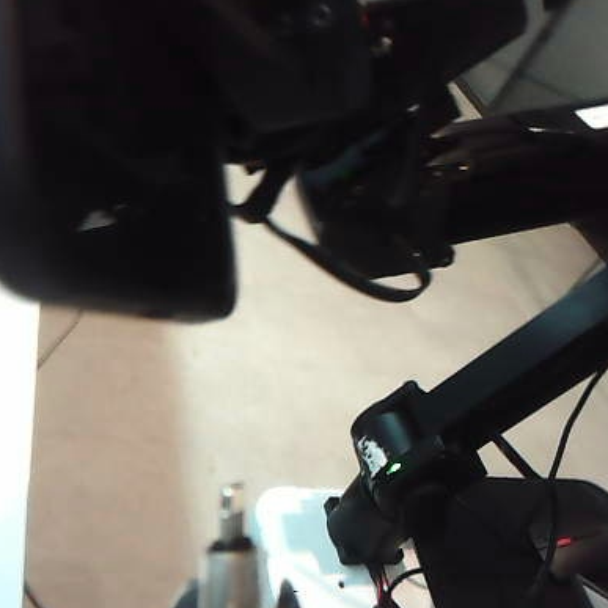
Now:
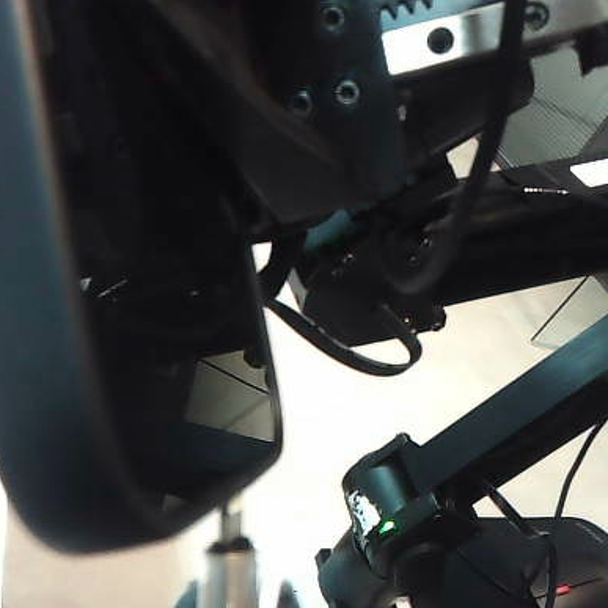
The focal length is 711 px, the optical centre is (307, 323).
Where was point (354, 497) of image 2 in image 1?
[362, 442]
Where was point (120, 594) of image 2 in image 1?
[133, 560]
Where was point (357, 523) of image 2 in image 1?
[365, 467]
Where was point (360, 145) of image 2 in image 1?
moved
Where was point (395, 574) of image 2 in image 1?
[401, 511]
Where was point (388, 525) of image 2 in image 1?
[395, 466]
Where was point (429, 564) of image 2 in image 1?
[434, 503]
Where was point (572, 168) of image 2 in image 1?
[577, 112]
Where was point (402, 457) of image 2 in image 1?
[409, 404]
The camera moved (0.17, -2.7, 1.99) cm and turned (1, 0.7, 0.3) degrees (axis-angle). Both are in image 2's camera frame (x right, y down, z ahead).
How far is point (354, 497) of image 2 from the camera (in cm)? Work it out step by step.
Same point in image 1: (362, 442)
Lens distortion: small
With the camera's turn undone = (362, 442) rotated by (-1, -0.7, -0.3) degrees = (354, 454)
Shift in y = 454 - 497 = -43 px
Pixels from centre = 454 - 323 = 131 px
Depth = (focal length * move down - pixels from centre * move ahead) / shift = (711 * (-2.7) - 131 * 1.99) / (-43) = (-1919.7 - 260.69) / (-43) = -2180.39 / (-43) = 50.7 cm
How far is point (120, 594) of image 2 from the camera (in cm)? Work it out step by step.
Same point in image 1: (133, 560)
Lens distortion: small
With the camera's turn undone = (133, 560) rotated by (-1, -0.7, -0.3) degrees = (124, 576)
Shift in y = 576 - 594 = -18 px
Pixels from centre = 576 - 323 = 253 px
Depth = (focal length * move down - pixels from centre * move ahead) / shift = (711 * (-2.7) - 253 * 1.99) / (-18) = (-1919.7 - 503.47) / (-18) = -2423.17 / (-18) = 134.6 cm
